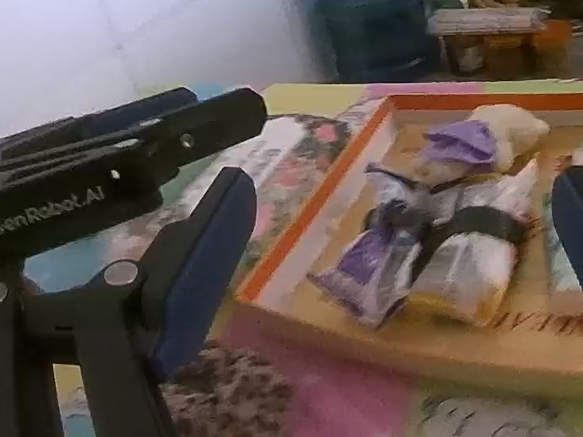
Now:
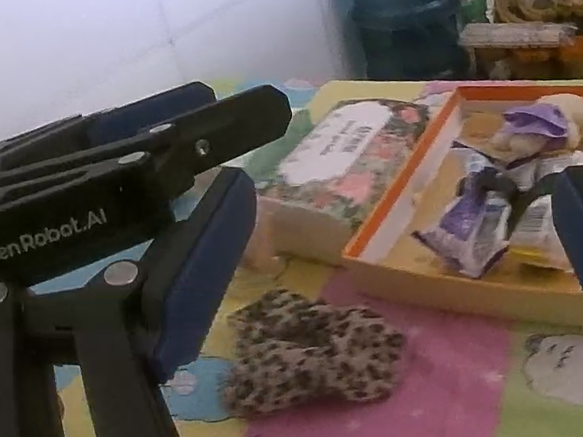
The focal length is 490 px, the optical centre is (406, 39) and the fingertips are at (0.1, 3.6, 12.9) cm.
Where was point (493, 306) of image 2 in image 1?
[394, 359]
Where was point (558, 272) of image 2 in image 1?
[467, 325]
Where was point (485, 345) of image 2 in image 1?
[381, 402]
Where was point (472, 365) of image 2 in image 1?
[363, 424]
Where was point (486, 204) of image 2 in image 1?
[396, 239]
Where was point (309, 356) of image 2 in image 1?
[191, 404]
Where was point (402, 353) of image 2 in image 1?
[290, 404]
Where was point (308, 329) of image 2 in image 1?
[197, 373]
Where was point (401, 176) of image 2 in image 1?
[309, 204]
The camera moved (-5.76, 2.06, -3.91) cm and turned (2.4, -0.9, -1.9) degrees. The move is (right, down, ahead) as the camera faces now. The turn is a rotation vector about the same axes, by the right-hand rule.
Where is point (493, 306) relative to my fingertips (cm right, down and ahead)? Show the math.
Same point in image 1: (394, 359)
Lens distortion: too large to triangulate
Depth ≈ 23.3 cm
Right of the camera ≈ 4.7 cm
Down from the camera ≈ 14.4 cm
From the fingertips = (right, down, depth) - fingertips = (4.7, 14.4, 23.3) - (0.1, 3.6, 12.9) = (4.6, 10.8, 10.4) cm
Is that point where the fingertips would close? no
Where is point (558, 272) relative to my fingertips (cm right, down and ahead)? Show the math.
Same point in image 1: (467, 325)
Lens distortion: too large to triangulate
Depth ≈ 26.0 cm
Right of the camera ≈ 9.1 cm
Down from the camera ≈ 14.0 cm
From the fingertips = (right, down, depth) - fingertips = (9.1, 14.0, 26.0) - (0.1, 3.6, 12.9) = (9.0, 10.4, 13.1) cm
Is that point where the fingertips would close? no
